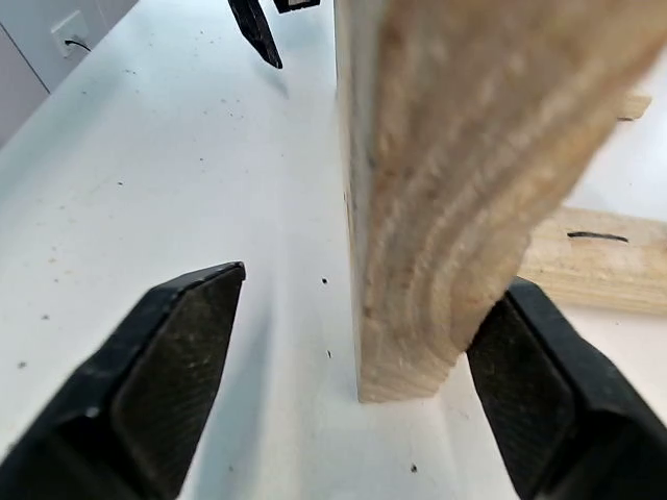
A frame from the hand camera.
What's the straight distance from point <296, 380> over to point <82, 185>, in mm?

168 mm

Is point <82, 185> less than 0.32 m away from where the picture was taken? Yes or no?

Yes

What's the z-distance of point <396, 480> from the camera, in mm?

98 mm

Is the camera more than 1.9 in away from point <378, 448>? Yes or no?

Yes

